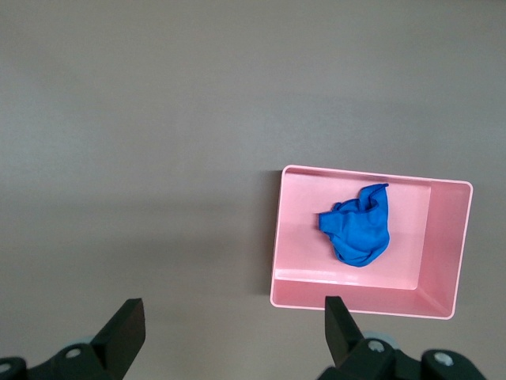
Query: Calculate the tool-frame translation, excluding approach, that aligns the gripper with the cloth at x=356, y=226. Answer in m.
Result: The in-plane displacement from the gripper axis to the cloth at x=356, y=226 amounts to 0.202 metres to the right and 0.051 metres down.
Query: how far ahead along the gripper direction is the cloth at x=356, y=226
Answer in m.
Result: The forward offset of the cloth from the gripper's fingertips along the gripper's pointing direction is 0.396 metres.
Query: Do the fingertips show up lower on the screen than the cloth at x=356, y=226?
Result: Yes.
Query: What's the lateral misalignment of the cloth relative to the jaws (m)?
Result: Centering the tool tip on the cloth calls for a sideways translation of 0.202 metres to the right.
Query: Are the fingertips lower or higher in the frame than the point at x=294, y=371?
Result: The fingertips are higher in the frame.
